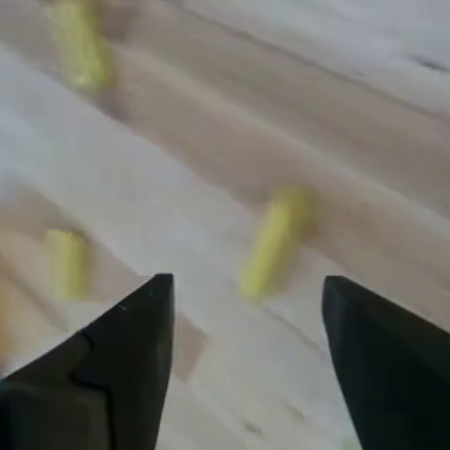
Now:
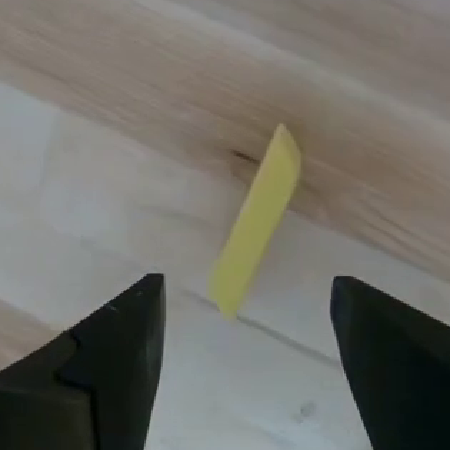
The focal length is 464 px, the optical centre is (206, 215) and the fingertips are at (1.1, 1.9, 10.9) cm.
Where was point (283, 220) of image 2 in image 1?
[287, 242]
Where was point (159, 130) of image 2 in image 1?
[233, 184]
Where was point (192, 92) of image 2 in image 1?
[252, 163]
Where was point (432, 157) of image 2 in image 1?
[389, 217]
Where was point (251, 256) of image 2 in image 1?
[267, 264]
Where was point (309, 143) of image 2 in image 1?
[315, 201]
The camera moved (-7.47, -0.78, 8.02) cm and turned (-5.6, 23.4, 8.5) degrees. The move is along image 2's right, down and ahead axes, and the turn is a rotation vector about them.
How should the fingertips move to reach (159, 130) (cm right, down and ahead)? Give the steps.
In image 1: (233, 184)
Lens distortion: small
With the camera's turn undone = (233, 184) rotated by (5.6, -23.4, -8.5) degrees = (27, 145)
Parallax in x = 27 - 159 = -132 px
Pixels from centre = 27 - 206 = -179 px
Depth = (focal length * move right - pixels from centre * move ahead) / parallax = (464 * (-7.47) - (-179) * 8.02) / (-132) = (-3466.08 - (-1435.58)) / (-132) = -2030.5 / (-132) = 15.4 cm
Right of the camera = (x - centre x) * depth / focal length = (159 - 206) * 15.4 / 464 = -1.6 cm
Down from the camera = (y - centre y) * depth / focal length = (130 - 215) * 15.4 / 464 = -2.8 cm
Offset = (right, down, depth) - fingertips = (-1.6, -2.8, 15.4) - (1.1, 1.9, 10.9) = (-2.7, -4.7, 4.5) cm
Between the fingers? no
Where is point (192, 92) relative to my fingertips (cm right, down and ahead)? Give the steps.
In image 1: (252, 163)
Lens distortion: small
With the camera's turn undone = (252, 163) rotated by (5.6, -23.4, -8.5) degrees = (45, 120)
Parallax in x = 45 - 192 = -147 px
Pixels from centre = 45 - 206 = -161 px
Depth = (focal length * move right - pixels from centre * move ahead) / parallax = (464 * (-7.47) - (-161) * 8.02) / (-147) = (-3466.08 - (-1291.22)) / (-147) = -2174.86 / (-147) = 14.8 cm
Right of the camera = (x - centre x) * depth / focal length = (192 - 206) * 14.8 / 464 = -0.4 cm
Down from the camera = (y - centre y) * depth / focal length = (92 - 215) * 14.8 / 464 = -3.9 cm
Offset = (right, down, depth) - fingertips = (-0.4, -3.9, 14.8) - (1.1, 1.9, 10.9) = (-1.5, -5.8, 3.9) cm
Between the fingers? no
